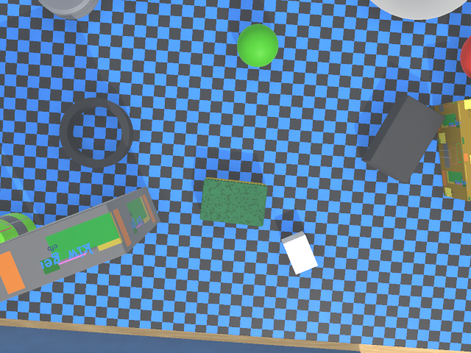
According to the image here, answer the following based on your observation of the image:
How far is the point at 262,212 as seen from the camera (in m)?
0.624

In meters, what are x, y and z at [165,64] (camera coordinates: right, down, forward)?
(-0.100, -0.160, 0.649)

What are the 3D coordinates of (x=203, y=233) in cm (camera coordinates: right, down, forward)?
(-4.7, 8.3, 66.5)

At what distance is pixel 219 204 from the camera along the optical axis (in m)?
0.624

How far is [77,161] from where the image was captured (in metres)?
0.634

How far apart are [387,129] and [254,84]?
195 mm

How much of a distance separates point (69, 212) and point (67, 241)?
0.724 ft

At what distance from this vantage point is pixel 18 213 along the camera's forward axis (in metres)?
0.653

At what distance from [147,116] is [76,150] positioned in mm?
111

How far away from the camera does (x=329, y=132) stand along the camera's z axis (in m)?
0.655

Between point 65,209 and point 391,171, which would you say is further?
point 65,209

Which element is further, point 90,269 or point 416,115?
point 90,269

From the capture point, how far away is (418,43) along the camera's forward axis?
2.124 ft

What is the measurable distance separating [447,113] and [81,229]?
48.9cm

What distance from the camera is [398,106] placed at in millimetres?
624

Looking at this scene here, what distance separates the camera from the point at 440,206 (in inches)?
26.06

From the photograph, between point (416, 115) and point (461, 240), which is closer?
point (416, 115)
